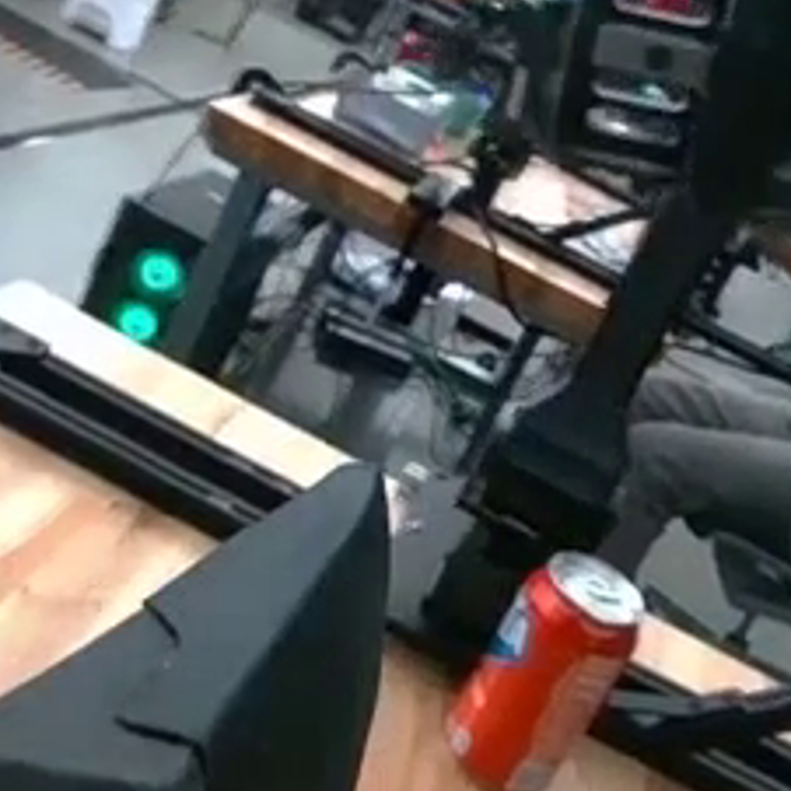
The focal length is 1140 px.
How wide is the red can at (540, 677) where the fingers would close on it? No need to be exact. 6cm.
